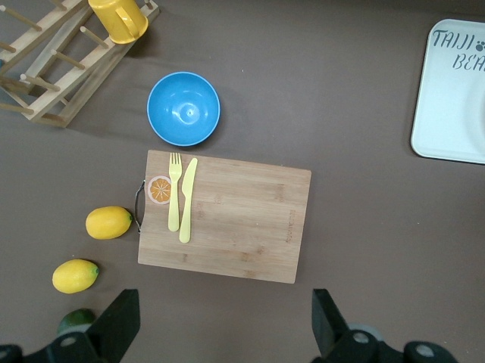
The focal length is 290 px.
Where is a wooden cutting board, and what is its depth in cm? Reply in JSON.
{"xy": [248, 204], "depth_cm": 58.8}
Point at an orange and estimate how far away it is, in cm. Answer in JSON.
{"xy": [159, 185], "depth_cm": 58.9}
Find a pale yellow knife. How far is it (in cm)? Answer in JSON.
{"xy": [187, 184], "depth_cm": 58.4}
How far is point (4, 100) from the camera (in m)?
0.59
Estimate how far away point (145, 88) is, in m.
0.59
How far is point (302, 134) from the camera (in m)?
0.59
